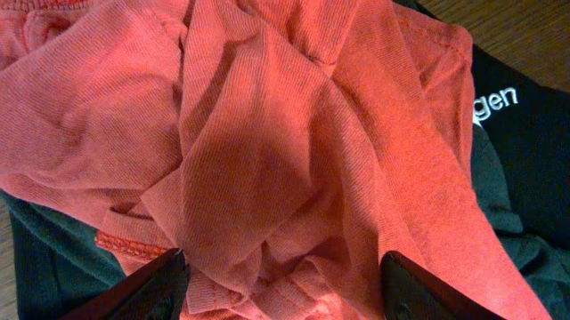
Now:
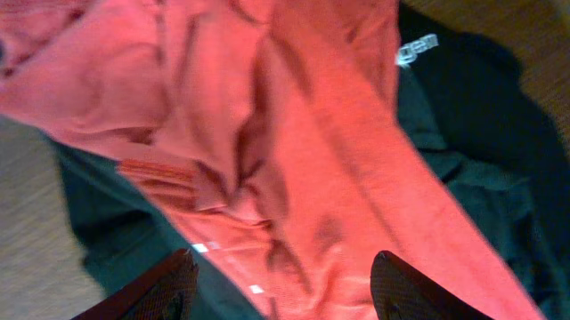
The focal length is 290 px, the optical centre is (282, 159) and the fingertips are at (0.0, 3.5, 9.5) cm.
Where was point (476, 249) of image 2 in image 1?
out of view
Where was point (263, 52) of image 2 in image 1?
[331, 105]
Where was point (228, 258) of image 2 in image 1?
out of view
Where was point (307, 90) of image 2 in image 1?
[379, 157]
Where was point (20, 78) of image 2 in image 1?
out of view
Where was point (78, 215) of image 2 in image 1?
[32, 291]
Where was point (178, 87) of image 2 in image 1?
[197, 141]
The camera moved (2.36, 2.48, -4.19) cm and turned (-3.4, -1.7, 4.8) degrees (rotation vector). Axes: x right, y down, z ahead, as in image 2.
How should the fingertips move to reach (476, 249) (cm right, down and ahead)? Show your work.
Same point in image 1: out of view, so can't triangulate
Estimated depth ≈ 17.1 cm
Right of the camera ≈ 11.6 cm
Down from the camera ≈ 5.4 cm
From the fingertips = (right, down, depth) - fingertips = (11.6, 5.4, 17.1) - (0.0, 3.5, 9.5) = (11.6, 1.9, 7.6) cm
Between the fingers? no
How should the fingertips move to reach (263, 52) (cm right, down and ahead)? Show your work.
Same point in image 1: (331, 105)
Lens distortion: small
Without the rotation = (331, 105) rotated by (3.4, 1.7, -4.8) degrees = (335, 82)
Shift in x = 335 - 263 = 72 px
Pixels from centre = 335 - 282 = 53 px
Depth = (focal length · move right - pixels from centre · move ahead) / shift = (290 · 2.36 - 53 · (-4.19)) / 72 = (684.4 - (-222.07)) / 72 = 906.47 / 72 = 12.6 cm
Right of the camera = (x - centre x) · depth / focal length = (263 - 282) · 12.6 / 290 = -0.8 cm
Down from the camera = (y - centre y) · depth / focal length = (52 - 159) · 12.6 / 290 = -4.6 cm
From the fingertips = (right, down, depth) - fingertips = (-0.8, -4.6, 12.6) - (0.0, 3.5, 9.5) = (-0.8, -8.1, 3.1) cm
Between the fingers? no
